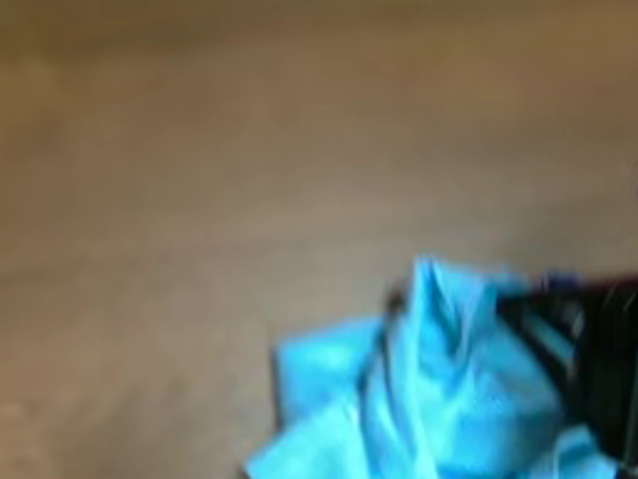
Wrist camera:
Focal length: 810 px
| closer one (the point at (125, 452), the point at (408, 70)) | point at (125, 452) |
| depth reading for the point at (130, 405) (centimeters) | 50 |
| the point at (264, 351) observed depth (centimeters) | 52 |
